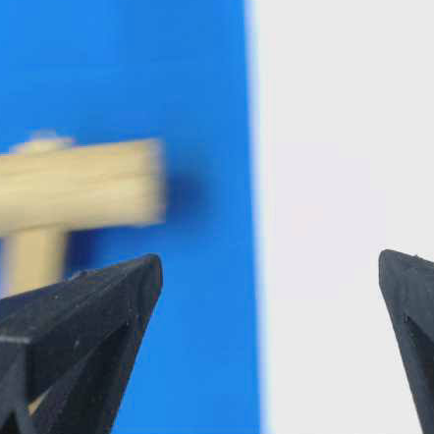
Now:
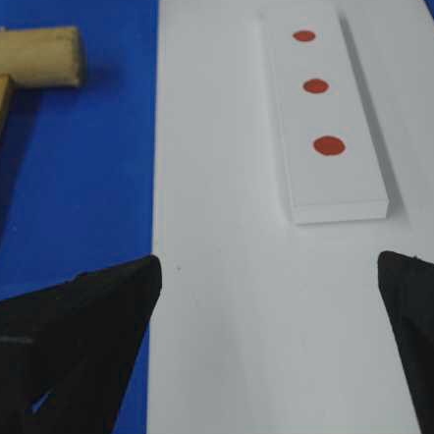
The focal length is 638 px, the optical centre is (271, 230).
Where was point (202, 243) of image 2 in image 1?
out of view
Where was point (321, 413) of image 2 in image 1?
out of view
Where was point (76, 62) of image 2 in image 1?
[155, 201]
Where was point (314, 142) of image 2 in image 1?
out of view
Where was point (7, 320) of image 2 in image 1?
on the gripper
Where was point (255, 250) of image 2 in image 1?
out of view
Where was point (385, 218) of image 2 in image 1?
out of view
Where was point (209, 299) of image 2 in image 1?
out of view
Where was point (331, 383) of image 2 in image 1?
out of view
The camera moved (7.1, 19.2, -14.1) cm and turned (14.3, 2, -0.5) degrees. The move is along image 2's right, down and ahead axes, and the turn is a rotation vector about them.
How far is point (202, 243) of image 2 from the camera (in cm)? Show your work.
Match in image 1: out of view, so can't triangulate
Estimated depth ≈ 38.6 cm
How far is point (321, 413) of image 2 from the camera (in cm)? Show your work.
Match in image 1: out of view, so can't triangulate
Estimated depth ≈ 31.2 cm
